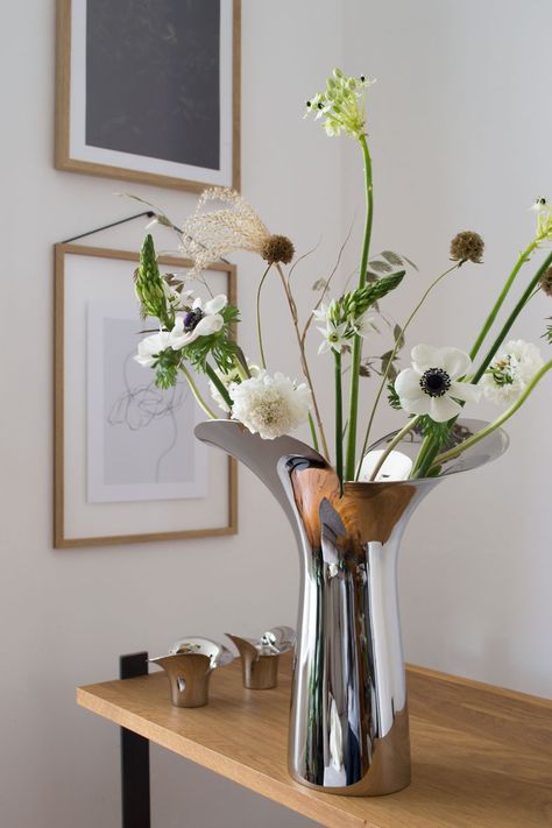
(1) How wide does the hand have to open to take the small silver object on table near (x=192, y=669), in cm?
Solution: 8 cm
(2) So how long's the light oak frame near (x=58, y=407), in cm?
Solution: 38 cm
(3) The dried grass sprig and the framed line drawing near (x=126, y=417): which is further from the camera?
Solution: the framed line drawing
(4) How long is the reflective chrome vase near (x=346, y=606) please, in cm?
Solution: 30 cm
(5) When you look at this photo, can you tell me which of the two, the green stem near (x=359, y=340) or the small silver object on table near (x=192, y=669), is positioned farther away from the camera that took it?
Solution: the small silver object on table
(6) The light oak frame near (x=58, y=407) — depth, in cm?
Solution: 183 cm
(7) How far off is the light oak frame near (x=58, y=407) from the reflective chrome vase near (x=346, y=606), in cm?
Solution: 69 cm
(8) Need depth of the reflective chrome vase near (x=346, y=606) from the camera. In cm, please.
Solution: 125 cm
